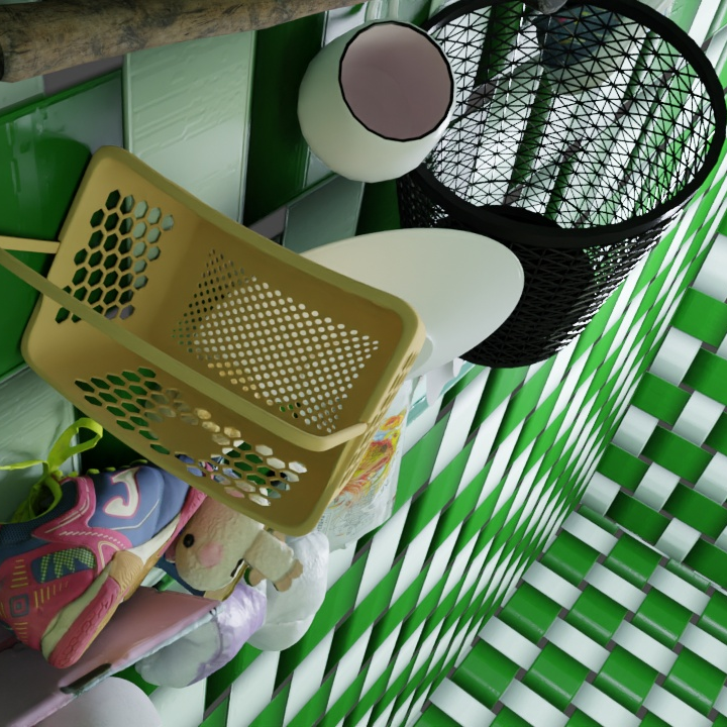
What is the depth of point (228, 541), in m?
0.802
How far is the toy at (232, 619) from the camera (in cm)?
86.0
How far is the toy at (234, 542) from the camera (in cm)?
66.5
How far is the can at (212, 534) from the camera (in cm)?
74.3
